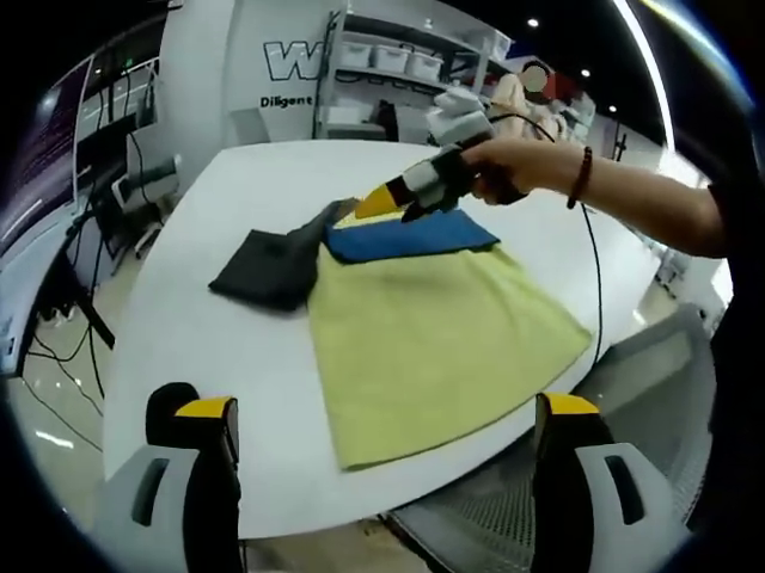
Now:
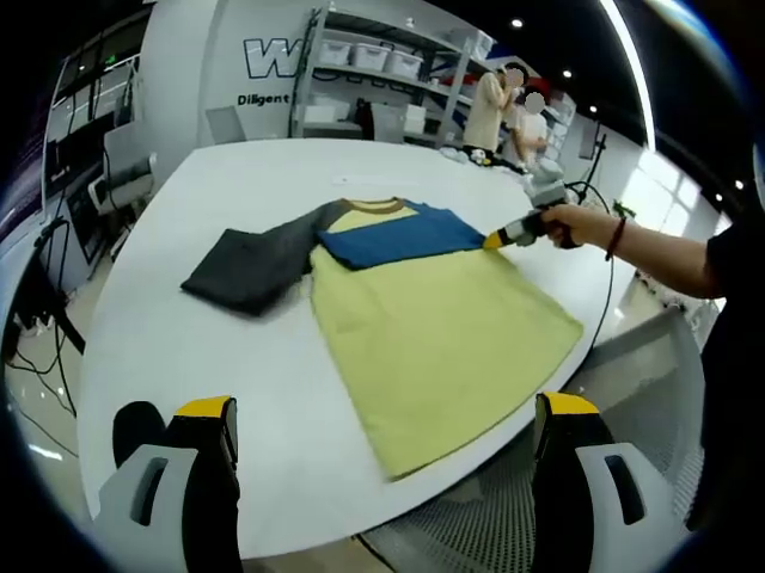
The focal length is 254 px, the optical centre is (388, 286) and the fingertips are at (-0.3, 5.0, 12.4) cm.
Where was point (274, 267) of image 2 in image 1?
[295, 265]
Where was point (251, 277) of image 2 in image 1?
[274, 275]
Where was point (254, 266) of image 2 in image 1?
[277, 265]
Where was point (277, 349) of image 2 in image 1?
[300, 343]
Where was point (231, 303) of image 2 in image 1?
[256, 300]
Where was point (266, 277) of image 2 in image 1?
[288, 275]
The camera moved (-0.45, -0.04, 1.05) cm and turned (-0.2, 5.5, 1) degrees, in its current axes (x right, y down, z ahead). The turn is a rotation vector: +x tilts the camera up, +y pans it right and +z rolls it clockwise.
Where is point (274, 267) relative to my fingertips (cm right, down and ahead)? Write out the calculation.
Match in image 1: (295, 265)
Lens distortion: small
Corrected for the turn = (295, 265) rotated by (0.2, -5.5, -1) degrees = (266, 265)
Shift in x = 266 − 274 = -8 px, too small to triangulate
Depth by eye ≈ 27.3 cm
Right of the camera ≈ -13.2 cm
Down from the camera ≈ -2.2 cm
From the fingertips = (right, down, depth) − fingertips = (-13.2, -2.2, 27.3) − (-0.3, 5.0, 12.4) = (-12.9, -7.2, 14.9) cm
Between the fingers? no
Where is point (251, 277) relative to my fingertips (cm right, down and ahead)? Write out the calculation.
Match in image 1: (274, 275)
Lens distortion: small
Corrected for the turn = (274, 275) rotated by (0.2, -5.5, -1) degrees = (243, 276)
Shift in x = 243 − 251 = -8 px, too small to triangulate
Depth by eye ≈ 25.7 cm
Right of the camera ≈ -15.4 cm
Down from the camera ≈ -1.0 cm
From the fingertips = (right, down, depth) − fingertips = (-15.4, -1.0, 25.7) − (-0.3, 5.0, 12.4) = (-15.1, -6.0, 13.3) cm
Between the fingers? no
